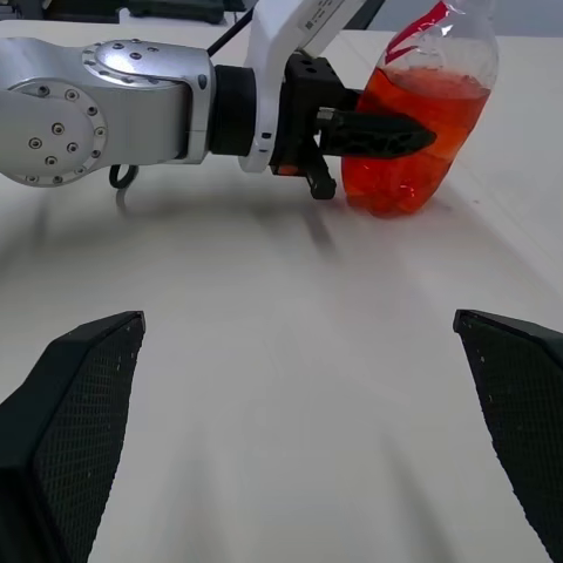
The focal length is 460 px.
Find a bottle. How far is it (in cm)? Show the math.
Position in the image: (419, 119)
Edge pixels: (368, 80), (473, 130)
Size in the image = √((473 - 368)² + (130 - 80)²) = 116 px
Real size ≈ 7.6 cm
Distance from the camera = focal length · real size / size in the image = 460 · 7.6 / 116 = 30.1 cm
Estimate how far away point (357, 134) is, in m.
0.271
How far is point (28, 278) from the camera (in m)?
0.262
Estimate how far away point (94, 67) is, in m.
0.232
